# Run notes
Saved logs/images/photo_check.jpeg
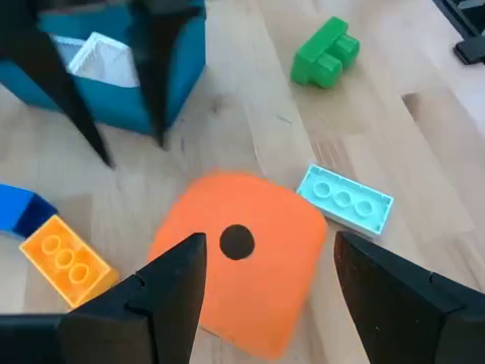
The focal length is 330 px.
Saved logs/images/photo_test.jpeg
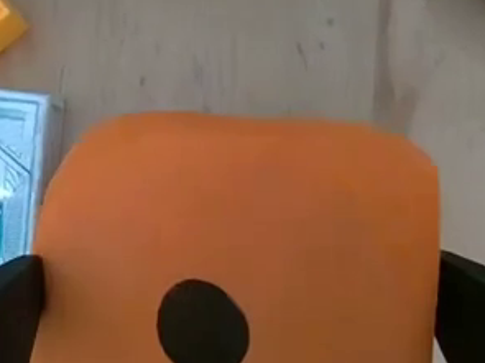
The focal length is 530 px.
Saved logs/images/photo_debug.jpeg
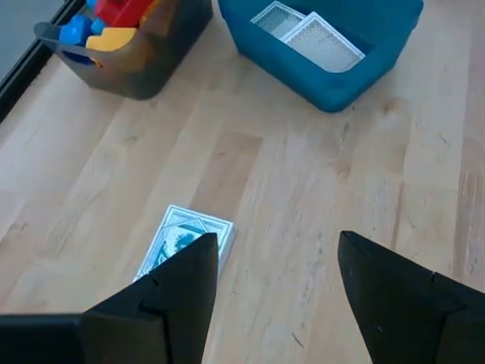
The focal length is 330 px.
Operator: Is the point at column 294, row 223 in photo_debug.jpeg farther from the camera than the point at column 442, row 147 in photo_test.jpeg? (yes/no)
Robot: yes
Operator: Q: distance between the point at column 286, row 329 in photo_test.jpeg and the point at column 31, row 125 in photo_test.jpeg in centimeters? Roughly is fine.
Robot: 10 centimetres
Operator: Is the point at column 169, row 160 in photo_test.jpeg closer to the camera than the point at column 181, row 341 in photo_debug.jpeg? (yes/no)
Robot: no
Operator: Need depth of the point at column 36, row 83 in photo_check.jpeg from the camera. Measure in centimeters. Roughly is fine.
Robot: 14 centimetres
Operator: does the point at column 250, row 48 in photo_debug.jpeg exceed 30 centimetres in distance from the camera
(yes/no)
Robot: yes
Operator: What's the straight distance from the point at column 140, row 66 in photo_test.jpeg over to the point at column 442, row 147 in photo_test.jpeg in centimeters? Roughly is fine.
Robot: 10 centimetres
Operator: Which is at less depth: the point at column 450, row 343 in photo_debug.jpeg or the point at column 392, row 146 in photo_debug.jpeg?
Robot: the point at column 450, row 343 in photo_debug.jpeg
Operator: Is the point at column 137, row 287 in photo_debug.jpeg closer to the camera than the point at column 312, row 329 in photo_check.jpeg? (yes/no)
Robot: yes
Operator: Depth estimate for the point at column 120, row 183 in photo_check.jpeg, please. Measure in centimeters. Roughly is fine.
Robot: 27 centimetres
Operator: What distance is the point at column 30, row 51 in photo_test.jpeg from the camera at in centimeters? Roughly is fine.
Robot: 17 centimetres
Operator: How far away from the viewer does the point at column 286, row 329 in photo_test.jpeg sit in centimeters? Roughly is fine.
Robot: 10 centimetres
